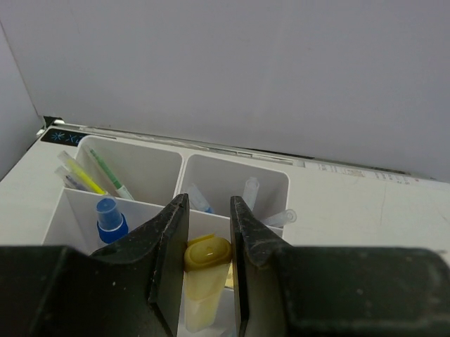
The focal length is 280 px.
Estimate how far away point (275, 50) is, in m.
0.383
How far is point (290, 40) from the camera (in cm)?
37.2
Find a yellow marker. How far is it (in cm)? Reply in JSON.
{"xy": [65, 157], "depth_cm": 22.9}
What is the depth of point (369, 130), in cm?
46.5
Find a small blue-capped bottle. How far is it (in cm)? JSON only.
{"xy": [111, 224], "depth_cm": 21.2}
